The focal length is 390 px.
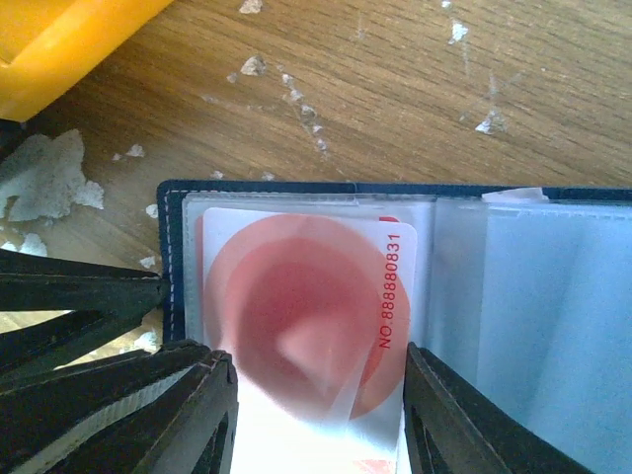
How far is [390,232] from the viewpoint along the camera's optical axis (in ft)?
0.29

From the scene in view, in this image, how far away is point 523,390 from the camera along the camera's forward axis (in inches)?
3.23

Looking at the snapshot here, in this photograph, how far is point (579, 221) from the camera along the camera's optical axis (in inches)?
2.87

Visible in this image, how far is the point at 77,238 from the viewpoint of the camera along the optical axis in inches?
4.92

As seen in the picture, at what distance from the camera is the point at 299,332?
0.312ft

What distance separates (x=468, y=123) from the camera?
88 mm

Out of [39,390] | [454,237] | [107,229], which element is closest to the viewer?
[39,390]

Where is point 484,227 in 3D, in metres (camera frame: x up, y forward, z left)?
(0.002, 0.081, -0.035)

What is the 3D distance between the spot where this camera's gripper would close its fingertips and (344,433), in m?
0.02

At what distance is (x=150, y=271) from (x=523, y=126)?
0.357 feet

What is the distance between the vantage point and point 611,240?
7.1 centimetres

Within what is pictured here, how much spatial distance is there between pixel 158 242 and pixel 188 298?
0.02 meters

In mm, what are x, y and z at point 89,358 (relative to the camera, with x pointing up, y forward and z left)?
(-41, 131, 78)

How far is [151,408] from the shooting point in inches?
2.58

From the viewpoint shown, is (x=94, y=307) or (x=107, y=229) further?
(x=107, y=229)

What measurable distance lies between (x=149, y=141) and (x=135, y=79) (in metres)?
0.02

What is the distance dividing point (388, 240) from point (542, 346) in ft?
0.13

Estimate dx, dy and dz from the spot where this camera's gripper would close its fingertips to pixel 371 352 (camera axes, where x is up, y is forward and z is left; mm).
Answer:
(6, -4, -12)

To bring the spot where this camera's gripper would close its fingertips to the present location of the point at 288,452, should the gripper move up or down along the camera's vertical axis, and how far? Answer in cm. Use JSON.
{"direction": "down", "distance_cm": 2.3}

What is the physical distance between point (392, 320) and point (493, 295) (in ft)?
0.07

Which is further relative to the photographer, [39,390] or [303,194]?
[303,194]

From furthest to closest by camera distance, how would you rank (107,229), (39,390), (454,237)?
(107,229), (454,237), (39,390)

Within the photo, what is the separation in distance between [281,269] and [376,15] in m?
0.06

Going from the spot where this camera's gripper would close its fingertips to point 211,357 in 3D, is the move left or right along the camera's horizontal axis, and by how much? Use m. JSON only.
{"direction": "left", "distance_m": 0.024}

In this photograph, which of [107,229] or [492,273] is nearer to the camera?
[492,273]

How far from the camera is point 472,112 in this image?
0.09 m

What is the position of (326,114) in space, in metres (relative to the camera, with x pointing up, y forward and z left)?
(0.031, 0.097, -0.002)
